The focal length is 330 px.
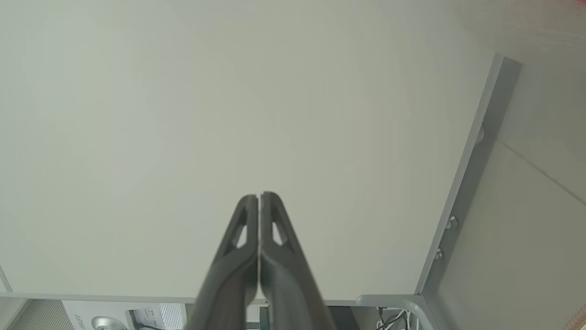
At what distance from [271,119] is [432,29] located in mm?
349

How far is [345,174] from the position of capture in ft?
2.546

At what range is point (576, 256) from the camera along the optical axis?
58.0cm

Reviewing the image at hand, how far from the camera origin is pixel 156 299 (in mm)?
902

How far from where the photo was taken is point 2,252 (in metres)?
0.777

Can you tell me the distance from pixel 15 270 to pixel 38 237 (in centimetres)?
15.4

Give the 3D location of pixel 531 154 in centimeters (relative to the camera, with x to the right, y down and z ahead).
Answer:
(46.2, -1.9, 68.7)

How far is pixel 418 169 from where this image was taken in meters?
0.788

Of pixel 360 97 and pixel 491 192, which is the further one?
pixel 491 192

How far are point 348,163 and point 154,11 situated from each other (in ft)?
1.646

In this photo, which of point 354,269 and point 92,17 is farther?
point 354,269

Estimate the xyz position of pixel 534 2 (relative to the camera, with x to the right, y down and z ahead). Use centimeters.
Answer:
(16.0, -10.8, 23.5)

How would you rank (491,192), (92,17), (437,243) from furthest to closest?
(437,243) > (491,192) > (92,17)

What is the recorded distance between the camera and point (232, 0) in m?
0.596

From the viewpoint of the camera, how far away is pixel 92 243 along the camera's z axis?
79.4 cm

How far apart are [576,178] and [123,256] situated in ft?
3.188

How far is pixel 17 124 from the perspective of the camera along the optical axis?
63.9 cm

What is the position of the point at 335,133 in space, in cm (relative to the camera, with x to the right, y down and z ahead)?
(9.0, -6.8, 72.9)

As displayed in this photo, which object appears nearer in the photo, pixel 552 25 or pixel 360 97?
pixel 552 25

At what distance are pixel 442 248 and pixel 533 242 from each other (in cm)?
33.2

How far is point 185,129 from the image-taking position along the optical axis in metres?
0.690

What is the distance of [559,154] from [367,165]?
0.336 m

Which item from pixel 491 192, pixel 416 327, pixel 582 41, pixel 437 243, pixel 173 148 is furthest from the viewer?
pixel 416 327
